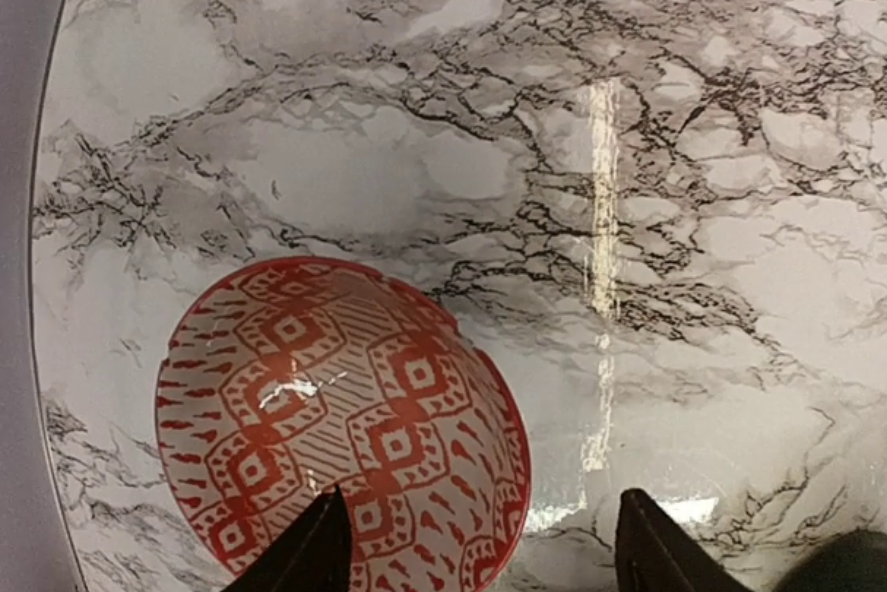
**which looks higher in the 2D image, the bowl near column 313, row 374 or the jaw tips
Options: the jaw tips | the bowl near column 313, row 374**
the bowl near column 313, row 374

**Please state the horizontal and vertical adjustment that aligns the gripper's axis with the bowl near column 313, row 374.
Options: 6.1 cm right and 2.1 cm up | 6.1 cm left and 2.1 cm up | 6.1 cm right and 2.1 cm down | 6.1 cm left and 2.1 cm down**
6.1 cm left and 2.1 cm down

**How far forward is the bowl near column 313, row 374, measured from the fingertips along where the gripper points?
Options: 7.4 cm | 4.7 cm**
7.4 cm

